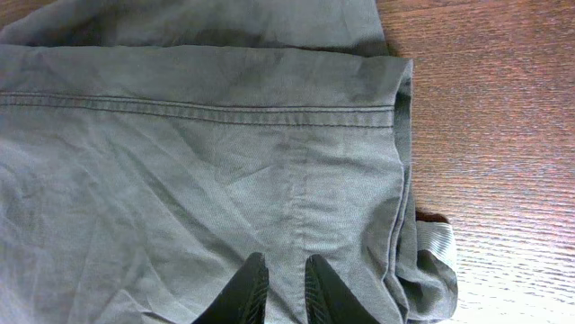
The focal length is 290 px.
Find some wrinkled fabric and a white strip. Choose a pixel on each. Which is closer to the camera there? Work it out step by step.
Wrinkled fabric: at (207, 136), depth ≈ 18.8 cm
White strip: at (436, 238), depth ≈ 16.0 cm
Depths: 16.0 < 18.8
Closer: white strip
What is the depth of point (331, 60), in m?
0.16
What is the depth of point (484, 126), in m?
0.15
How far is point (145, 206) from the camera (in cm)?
22.1
